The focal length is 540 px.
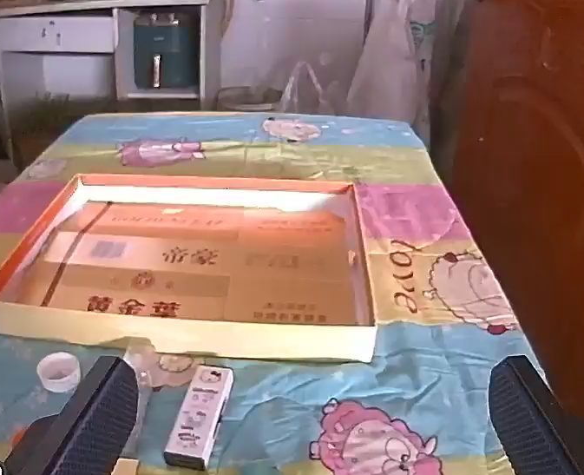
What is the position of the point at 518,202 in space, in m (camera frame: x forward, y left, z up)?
(0.949, -0.427, 0.064)

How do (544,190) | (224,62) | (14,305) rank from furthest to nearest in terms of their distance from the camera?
(224,62) → (544,190) → (14,305)

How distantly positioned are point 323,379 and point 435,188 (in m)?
0.356

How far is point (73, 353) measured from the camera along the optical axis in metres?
0.365

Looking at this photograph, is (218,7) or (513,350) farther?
(218,7)

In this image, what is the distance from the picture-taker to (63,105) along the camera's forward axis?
83.13 inches

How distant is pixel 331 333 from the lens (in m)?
0.358

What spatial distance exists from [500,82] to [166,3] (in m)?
1.169

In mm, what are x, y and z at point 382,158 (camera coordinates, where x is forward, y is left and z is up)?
(708, -121, 106)

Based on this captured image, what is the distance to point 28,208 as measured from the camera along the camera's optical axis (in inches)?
21.59

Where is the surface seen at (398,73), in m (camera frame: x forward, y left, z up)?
(1.590, -0.329, 0.509)

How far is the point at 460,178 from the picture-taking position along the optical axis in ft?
4.155

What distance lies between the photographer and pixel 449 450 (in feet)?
1.001

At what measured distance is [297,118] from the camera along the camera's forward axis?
33.04 inches

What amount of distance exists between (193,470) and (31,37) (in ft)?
6.323

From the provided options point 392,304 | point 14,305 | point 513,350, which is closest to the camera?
point 14,305

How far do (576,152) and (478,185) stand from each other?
0.427 meters

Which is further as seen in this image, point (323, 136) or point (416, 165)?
point (323, 136)

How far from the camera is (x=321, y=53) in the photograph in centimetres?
225.0

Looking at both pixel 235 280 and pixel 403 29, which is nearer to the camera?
pixel 235 280

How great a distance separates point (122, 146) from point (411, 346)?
511 millimetres

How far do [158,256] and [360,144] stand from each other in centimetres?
38.7

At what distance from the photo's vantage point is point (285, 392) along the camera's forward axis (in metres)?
0.346
